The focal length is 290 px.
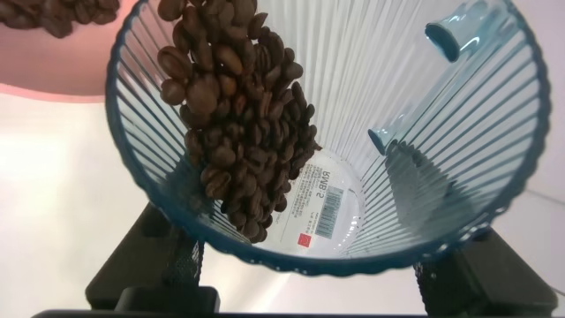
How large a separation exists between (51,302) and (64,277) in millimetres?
20

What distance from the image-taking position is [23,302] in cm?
18.6

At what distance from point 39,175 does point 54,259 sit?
65 mm

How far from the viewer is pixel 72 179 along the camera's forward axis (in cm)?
17.7

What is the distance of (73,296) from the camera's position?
21.3 centimetres

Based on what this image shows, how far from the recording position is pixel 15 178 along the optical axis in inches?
6.05

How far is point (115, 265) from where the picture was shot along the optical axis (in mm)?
70

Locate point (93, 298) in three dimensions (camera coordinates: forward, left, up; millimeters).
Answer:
(63, 42, -30)

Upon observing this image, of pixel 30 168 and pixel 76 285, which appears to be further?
pixel 76 285

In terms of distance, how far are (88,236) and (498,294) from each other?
23.3 cm

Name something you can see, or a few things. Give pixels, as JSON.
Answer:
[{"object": "ribbed blue-grey cup", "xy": [441, 132]}, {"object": "solid", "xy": [235, 132]}]

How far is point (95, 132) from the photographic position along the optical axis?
6.92 inches

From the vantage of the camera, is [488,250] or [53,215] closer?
[488,250]

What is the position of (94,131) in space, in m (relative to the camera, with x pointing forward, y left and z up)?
(0.174, 0.114, 0.019)

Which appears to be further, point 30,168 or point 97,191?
point 97,191

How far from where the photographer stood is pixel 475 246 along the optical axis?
0.076 meters

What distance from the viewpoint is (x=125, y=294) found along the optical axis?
0.204 ft

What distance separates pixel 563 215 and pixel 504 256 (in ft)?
1.517
